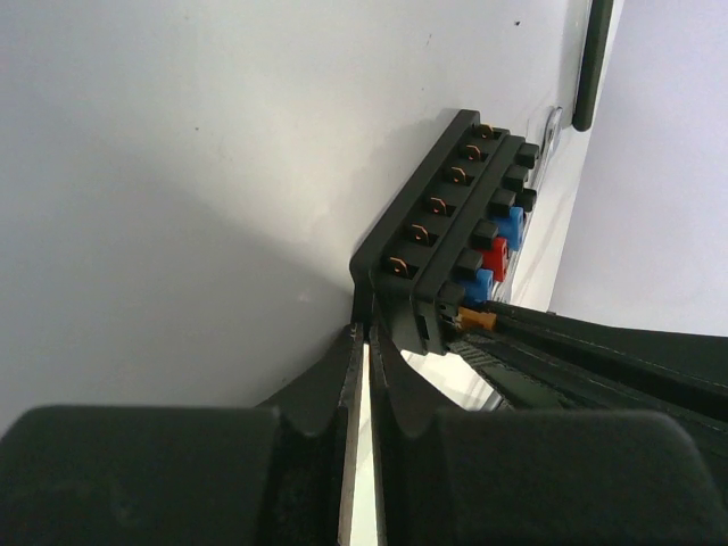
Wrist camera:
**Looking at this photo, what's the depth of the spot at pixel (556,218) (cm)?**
50.4cm

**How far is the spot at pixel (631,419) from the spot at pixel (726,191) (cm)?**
65.5cm

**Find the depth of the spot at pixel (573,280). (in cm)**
63.8cm

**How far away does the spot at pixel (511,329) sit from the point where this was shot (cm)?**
14.1cm

